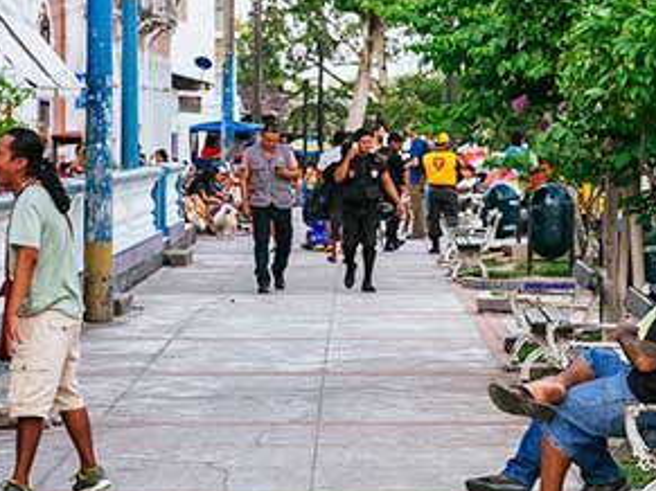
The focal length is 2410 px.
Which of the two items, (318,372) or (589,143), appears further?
(318,372)

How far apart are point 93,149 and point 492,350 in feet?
15.1

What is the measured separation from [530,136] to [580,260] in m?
9.07

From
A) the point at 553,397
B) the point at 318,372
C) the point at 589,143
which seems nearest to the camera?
the point at 553,397

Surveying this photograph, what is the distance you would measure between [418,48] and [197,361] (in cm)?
303

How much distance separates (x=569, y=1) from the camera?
606 inches

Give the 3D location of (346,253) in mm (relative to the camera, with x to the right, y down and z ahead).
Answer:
(201, 88, 26893)

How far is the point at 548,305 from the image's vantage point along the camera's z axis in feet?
63.8

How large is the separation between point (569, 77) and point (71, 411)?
281 cm

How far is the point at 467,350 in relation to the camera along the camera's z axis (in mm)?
19125

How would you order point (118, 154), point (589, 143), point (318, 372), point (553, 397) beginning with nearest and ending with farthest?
point (553, 397) → point (589, 143) → point (318, 372) → point (118, 154)

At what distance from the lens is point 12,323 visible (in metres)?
10.9

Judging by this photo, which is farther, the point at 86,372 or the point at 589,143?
the point at 86,372

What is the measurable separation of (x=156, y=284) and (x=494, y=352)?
9405 millimetres

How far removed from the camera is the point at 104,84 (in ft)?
72.1

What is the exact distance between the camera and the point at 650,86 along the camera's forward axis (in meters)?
9.14

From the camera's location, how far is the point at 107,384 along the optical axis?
1648cm

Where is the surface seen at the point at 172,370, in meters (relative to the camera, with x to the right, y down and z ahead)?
(-1.12, 0.90, 17.41)

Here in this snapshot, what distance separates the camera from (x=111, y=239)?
21625mm

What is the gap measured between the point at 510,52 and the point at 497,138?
8.15m

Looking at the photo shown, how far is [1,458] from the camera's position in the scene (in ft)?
41.4

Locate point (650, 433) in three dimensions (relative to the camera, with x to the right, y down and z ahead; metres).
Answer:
(1.36, 0.80, 10.22)
